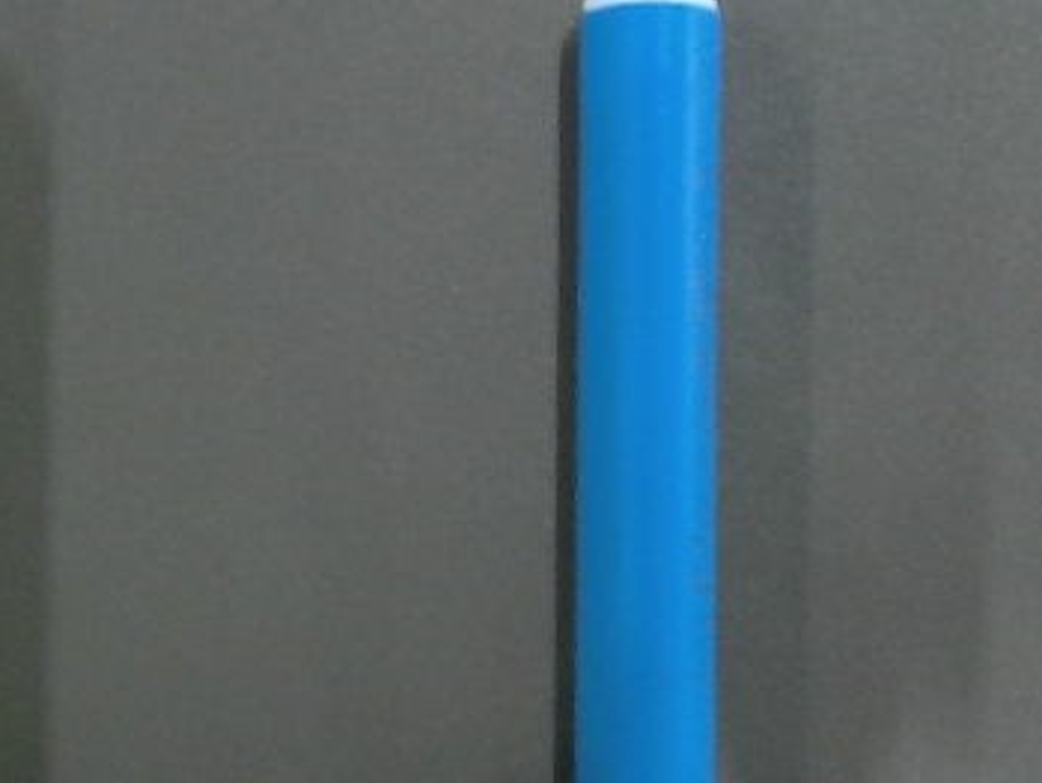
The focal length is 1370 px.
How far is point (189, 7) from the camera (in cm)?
16.2
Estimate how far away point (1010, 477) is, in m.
0.160
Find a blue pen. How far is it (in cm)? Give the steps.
Position in the image: (650, 28)
Opposite edges: (580, 441), (714, 442)
Apparent span = sqrt((714 - 580)^2 + (442 - 441)^2) = 134 px
Actual span: about 1.4 cm
Depth = focal length * actual span / apparent span = 1370 * 1.4 / 134 = 14.3 cm
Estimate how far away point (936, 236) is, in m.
0.161
